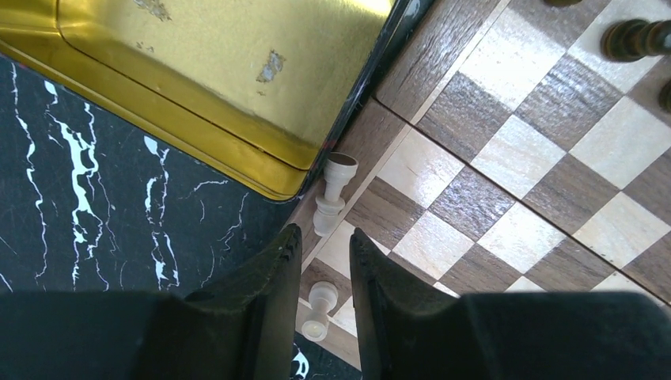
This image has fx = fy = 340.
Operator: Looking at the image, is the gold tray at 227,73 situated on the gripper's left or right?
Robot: left
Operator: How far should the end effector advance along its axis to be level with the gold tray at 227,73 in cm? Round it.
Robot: 8 cm
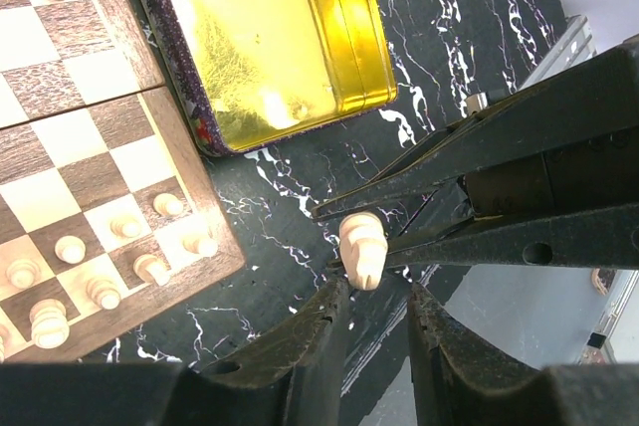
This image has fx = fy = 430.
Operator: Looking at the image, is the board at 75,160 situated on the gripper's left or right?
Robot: left
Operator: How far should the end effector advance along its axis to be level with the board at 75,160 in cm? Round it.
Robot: 12 cm
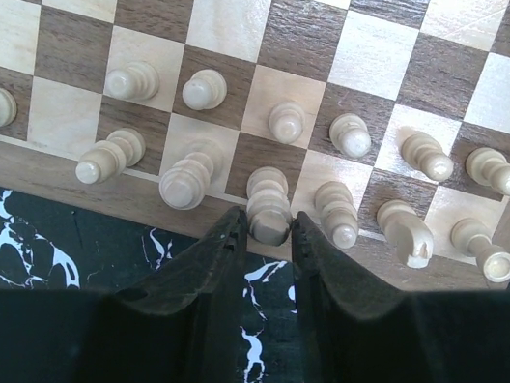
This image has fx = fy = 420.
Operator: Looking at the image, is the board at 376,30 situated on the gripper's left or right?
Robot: right
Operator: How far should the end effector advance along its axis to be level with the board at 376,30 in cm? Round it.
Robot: 7 cm
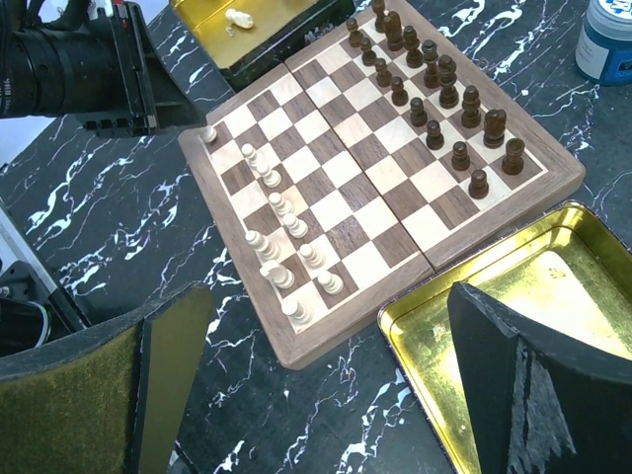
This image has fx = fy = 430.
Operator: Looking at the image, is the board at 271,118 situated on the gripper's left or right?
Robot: left
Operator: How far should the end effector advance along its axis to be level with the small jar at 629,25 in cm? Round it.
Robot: 25 cm
